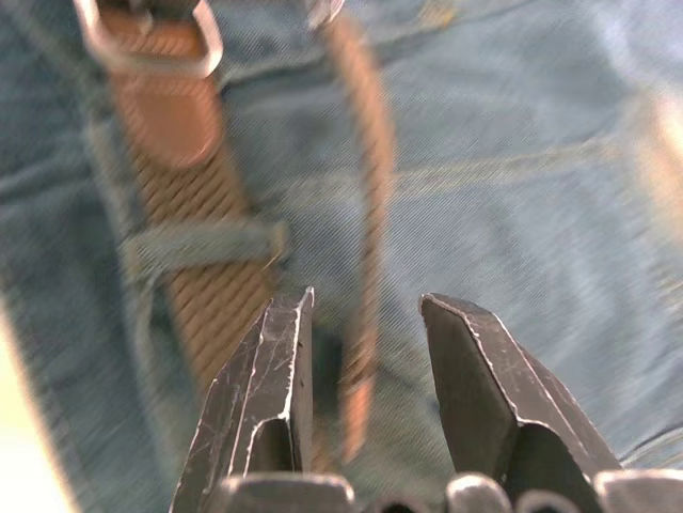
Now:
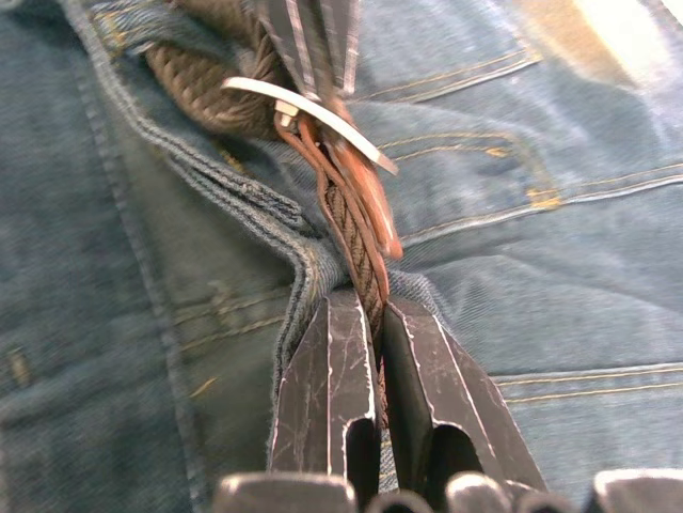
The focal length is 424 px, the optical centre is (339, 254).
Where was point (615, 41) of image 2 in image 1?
out of view
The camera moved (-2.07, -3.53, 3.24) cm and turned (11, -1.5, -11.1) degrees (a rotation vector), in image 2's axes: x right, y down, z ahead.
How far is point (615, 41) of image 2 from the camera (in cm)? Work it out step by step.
Match in image 1: out of view, so can't triangulate
Depth ≈ 28.1 cm
